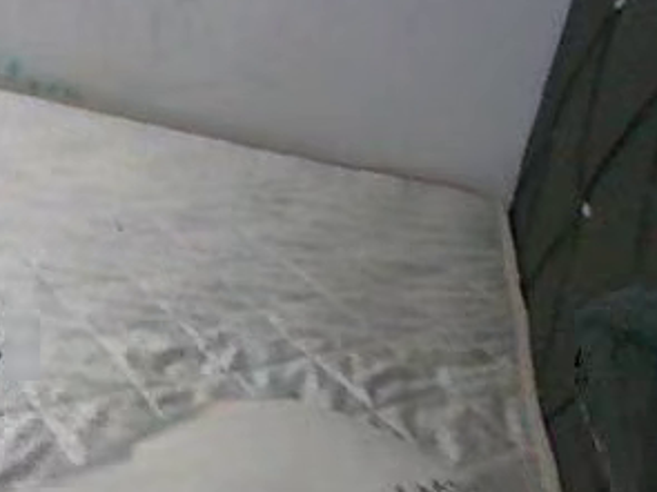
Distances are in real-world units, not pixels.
Straight-line distance, the spot at (36, 230) to the spot at (486, 259): 21.3 inches.
Relative to the camera, the spot at (18, 116) sits at a depth of 50.9 inches.
Between the spot at (646, 199) and the spot at (486, 259), the more distant from the lens is the spot at (486, 259).
Between the spot at (609, 41) and the spot at (653, 410), the one lying at greater depth is the spot at (609, 41).
The spot at (646, 199) and the spot at (609, 41) are 11.7 inches apart.
The z-distance from the camera to the spot at (36, 230) is 39.4 inches.
Seen from the camera, the spot at (626, 270) lies at a depth of 29.1 inches.
